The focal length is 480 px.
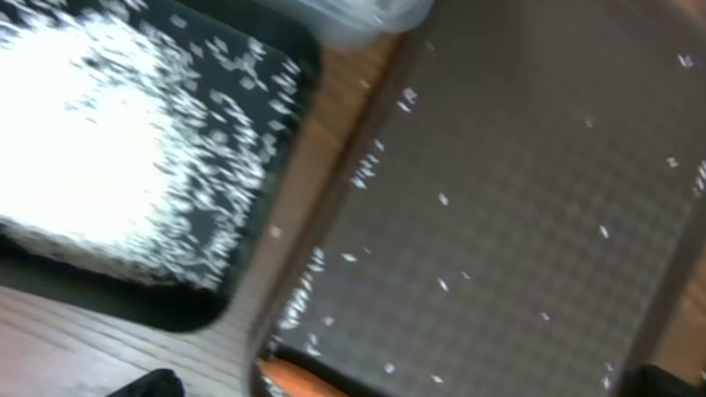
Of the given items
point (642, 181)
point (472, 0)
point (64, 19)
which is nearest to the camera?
point (64, 19)

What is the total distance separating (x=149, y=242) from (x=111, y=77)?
98mm

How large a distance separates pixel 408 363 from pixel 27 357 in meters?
0.236

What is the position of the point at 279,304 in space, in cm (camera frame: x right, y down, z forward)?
(-4.7, 7.0, 31.9)

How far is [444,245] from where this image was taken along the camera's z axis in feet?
1.117

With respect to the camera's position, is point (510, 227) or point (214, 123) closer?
point (214, 123)

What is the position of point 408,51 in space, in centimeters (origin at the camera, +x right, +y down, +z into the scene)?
(3.9, -10.0, 33.1)

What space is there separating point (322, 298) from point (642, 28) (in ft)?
1.071

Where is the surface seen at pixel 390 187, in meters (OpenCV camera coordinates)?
(0.027, -0.007, 0.332)

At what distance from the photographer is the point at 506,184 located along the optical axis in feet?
1.145

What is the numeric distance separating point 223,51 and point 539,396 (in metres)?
0.338

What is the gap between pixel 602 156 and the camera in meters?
0.365

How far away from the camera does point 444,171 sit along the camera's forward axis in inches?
13.35

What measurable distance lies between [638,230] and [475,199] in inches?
5.94

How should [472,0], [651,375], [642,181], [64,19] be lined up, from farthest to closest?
[642,181] > [472,0] > [64,19] > [651,375]

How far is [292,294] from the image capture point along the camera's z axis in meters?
0.320

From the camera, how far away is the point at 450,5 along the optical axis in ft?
1.104

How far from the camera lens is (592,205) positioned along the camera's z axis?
36.4cm

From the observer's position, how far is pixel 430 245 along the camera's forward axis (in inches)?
13.32

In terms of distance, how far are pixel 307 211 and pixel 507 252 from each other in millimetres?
151

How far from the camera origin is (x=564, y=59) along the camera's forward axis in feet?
1.167

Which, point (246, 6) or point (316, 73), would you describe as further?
point (316, 73)

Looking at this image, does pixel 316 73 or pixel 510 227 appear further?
pixel 510 227
